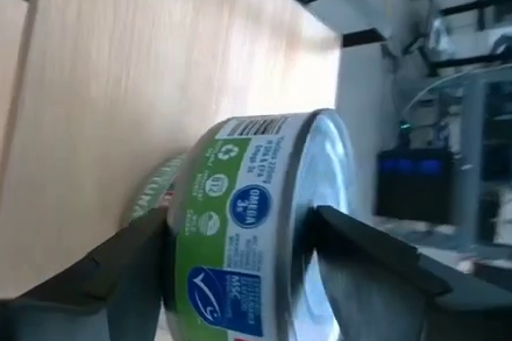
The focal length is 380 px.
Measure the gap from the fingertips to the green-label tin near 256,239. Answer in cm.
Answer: 2.5 centimeters
